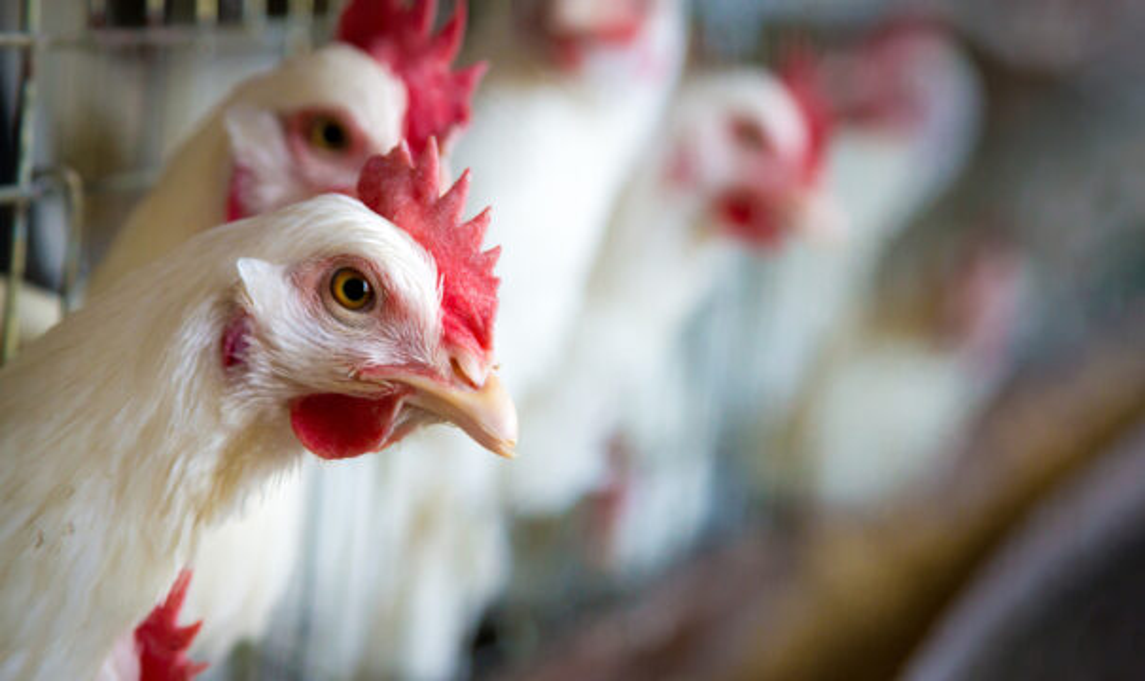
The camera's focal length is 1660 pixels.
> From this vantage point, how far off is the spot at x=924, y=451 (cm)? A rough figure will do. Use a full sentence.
The spot at x=924, y=451 sits 67 cm from the camera.
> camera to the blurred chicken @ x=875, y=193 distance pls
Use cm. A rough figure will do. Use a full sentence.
The blurred chicken @ x=875, y=193 has a depth from the camera of 63 cm.
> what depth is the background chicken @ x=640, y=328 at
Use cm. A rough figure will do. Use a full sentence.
Judging by eye, the background chicken @ x=640, y=328 is 49 cm from the camera.
